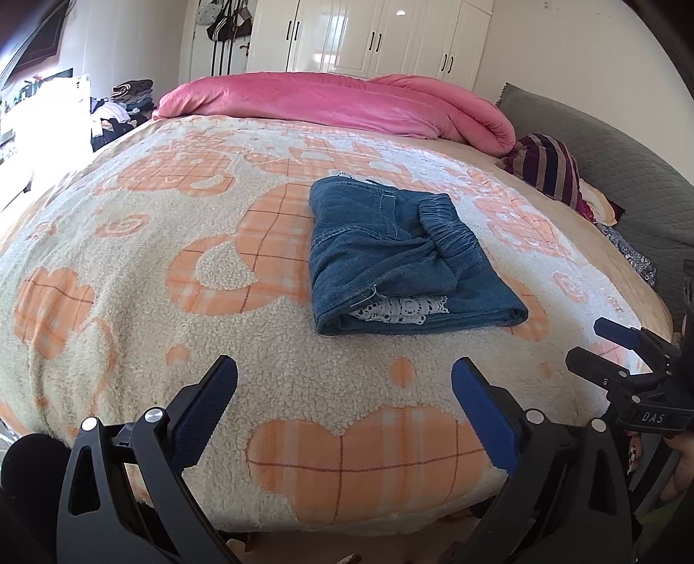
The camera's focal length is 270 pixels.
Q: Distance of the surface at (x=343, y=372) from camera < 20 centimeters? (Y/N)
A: Y
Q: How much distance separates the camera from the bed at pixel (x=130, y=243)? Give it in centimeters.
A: around 19.5 centimeters
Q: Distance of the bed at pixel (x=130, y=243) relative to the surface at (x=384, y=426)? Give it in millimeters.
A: around 269 millimeters
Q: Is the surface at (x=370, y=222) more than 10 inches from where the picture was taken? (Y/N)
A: N
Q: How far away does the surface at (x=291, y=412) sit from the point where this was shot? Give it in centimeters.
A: around 13.6 centimeters
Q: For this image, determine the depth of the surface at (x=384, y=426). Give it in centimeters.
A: around 14.1 centimeters
